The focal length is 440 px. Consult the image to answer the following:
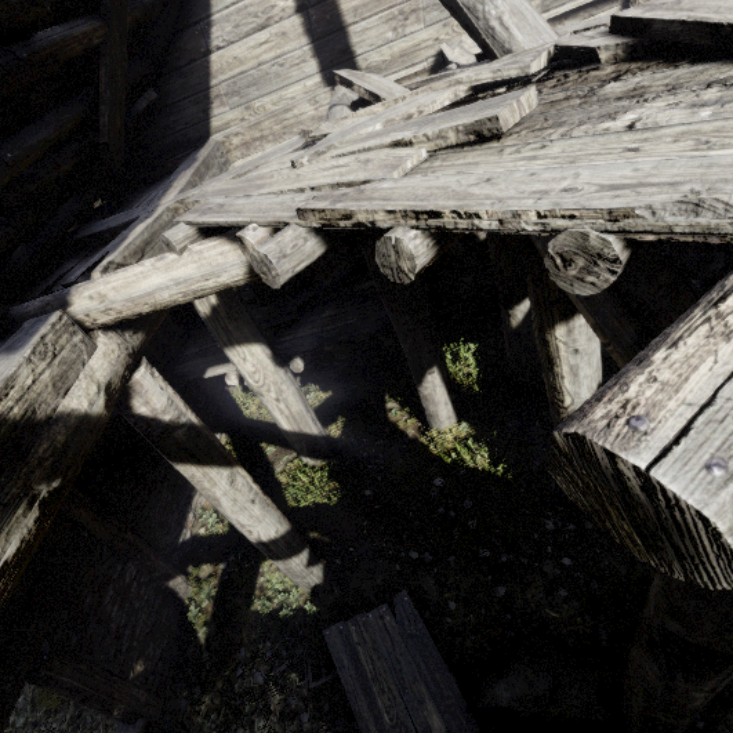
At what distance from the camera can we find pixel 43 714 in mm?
7739

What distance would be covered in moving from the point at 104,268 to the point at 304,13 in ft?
15.2

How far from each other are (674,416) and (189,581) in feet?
28.5

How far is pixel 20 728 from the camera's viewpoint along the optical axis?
7.72 metres

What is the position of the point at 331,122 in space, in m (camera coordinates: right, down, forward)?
(-0.35, -2.39, 4.41)

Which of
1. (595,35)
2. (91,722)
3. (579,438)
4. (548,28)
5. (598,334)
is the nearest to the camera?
(579,438)

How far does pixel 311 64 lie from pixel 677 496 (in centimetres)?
729

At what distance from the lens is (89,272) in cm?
407

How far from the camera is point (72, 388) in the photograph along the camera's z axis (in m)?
3.30

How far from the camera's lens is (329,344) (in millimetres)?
7239

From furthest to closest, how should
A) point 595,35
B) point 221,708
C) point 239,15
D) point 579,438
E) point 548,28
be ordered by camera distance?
point 221,708 → point 239,15 → point 548,28 → point 595,35 → point 579,438

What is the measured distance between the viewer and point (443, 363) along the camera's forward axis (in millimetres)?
6992

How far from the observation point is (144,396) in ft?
13.4

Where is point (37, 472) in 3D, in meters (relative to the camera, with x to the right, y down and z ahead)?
(-2.17, 0.70, 2.79)

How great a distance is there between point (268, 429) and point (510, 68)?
8307 millimetres

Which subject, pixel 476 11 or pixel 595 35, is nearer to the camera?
pixel 595 35

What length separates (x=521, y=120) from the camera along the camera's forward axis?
245 cm

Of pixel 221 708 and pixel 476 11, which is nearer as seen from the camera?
pixel 476 11

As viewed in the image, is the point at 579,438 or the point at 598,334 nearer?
the point at 579,438

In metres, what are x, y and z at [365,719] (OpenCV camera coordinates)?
(-0.03, 4.79, 5.84)

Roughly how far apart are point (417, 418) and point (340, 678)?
444 centimetres

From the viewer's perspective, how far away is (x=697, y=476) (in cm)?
83

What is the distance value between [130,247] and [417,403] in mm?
6010
